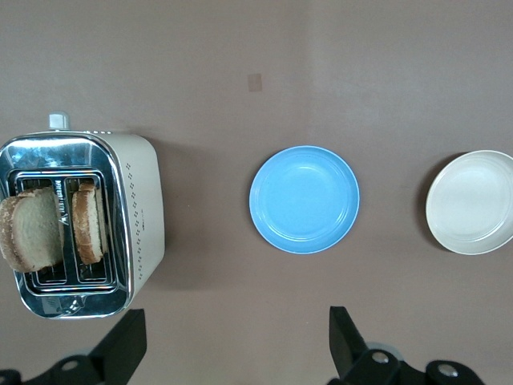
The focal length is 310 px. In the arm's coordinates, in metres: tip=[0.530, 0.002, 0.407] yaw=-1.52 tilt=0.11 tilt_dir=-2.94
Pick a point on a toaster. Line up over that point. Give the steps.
Toaster: pixel (62, 160)
Going straight down, the gripper lands at: (249, 184)
Error right in the image ≈ -0.223 m
Error up in the image ≈ 0.066 m
Image right, in the arm's axes = (cos(yaw), sin(yaw)) = (cos(-1.52), sin(-1.52)) = (0.051, -0.999)
Image up, in the arm's axes = (-sin(yaw), cos(yaw)) = (0.999, 0.051)
Move = error right × image right + error up × image up = -0.223 × (0.051, -0.999) + 0.066 × (0.999, 0.051) = (0.055, 0.226) m
Goal = tip + move = (0.530, 0.002) + (0.055, 0.226) = (0.585, 0.228) m
Distance to move = √(0.055² + 0.226²) = 0.233 m
Already lined up (within 0.02 m)? 0.233 ≥ 0.02, so no
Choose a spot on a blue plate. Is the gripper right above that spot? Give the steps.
Blue plate: pixel (305, 192)
Going straight down, the gripper lands at: (249, 184)
Error right in the image ≈ 0.103 m
Error up in the image ≈ -0.016 m
Image right, in the arm's axes = (cos(yaw), sin(yaw)) = (cos(-1.52), sin(-1.52)) = (0.051, -0.999)
Image up, in the arm's axes = (-sin(yaw), cos(yaw)) = (0.999, 0.051)
Move = error right × image right + error up × image up = 0.103 × (0.051, -0.999) + (-0.016) × (0.999, 0.051) = (-0.011, -0.104) m
Goal = tip + move = (0.530, 0.002) + (-0.011, -0.104) = (0.519, -0.102) m
Distance to move = √((-0.011)² + (-0.104)²) = 0.105 m
Lined up (within 0.02 m)? 0.105 ≥ 0.02, so no
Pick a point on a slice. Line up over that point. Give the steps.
Slice: pixel (30, 240)
Going straight down, the gripper lands at: (249, 184)
Error right in the image ≈ -0.261 m
Error up in the image ≈ -0.028 m
Image right, in the arm's axes = (cos(yaw), sin(yaw)) = (cos(-1.52), sin(-1.52)) = (0.051, -0.999)
Image up, in the arm's axes = (-sin(yaw), cos(yaw)) = (0.999, 0.051)
Move = error right × image right + error up × image up = -0.261 × (0.051, -0.999) + (-0.028) × (0.999, 0.051) = (-0.041, 0.259) m
Goal = tip + move = (0.530, 0.002) + (-0.041, 0.259) = (0.489, 0.261) m
Distance to move = √((-0.041)² + 0.259²) = 0.262 m
Already lined up (within 0.02 m)? 0.262 ≥ 0.02, so no
